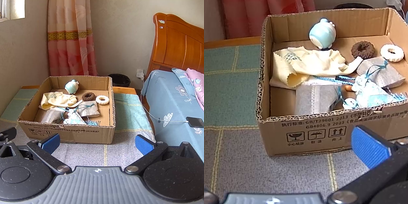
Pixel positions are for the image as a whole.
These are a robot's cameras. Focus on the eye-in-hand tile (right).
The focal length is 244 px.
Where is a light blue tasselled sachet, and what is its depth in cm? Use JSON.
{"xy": [368, 93], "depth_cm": 31.2}
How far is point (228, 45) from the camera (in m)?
0.518
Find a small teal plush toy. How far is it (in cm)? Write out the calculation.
Position in the image: (322, 33)
Endpoints: (314, 44), (334, 24)
Apparent size = sqrt((334 - 314)^2 + (44 - 24)^2) = 28 px
Actual size ≈ 5.4 cm
Depth = focal length * actual size / apparent size = 244 * 5.4 / 28 = 47.1 cm
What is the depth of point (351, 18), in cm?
45.6
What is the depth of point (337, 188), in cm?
26.3
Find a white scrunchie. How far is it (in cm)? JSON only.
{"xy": [392, 52], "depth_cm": 41.5}
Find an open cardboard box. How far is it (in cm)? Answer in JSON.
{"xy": [371, 118], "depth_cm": 25.9}
